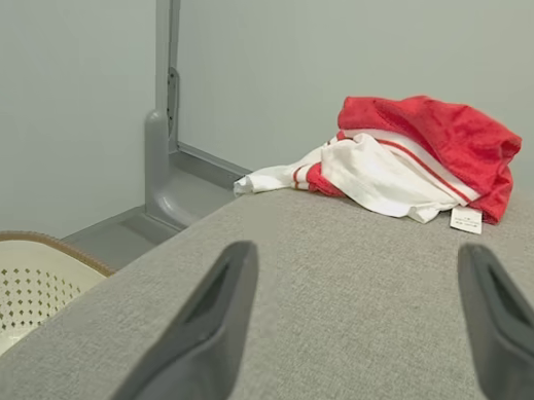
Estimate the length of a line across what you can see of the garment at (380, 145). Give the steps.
True size ≈ 10.0 cm
Edges: (371, 209), (388, 99)
Apparent size = √((388 − 371)² + (209 − 99)²) = 111 px
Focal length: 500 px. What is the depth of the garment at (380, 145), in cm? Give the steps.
Depth = focal length × true size ÷ apparent size = 500 × 10.0 ÷ 111 = 45.0 cm
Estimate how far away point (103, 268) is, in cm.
61.7
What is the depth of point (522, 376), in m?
0.075
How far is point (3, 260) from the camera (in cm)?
63.3
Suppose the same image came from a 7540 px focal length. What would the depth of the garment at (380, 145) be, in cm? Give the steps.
Depth = focal length × true size ÷ apparent size = 7540 × 10.0 ÷ 111 = 679.3 cm
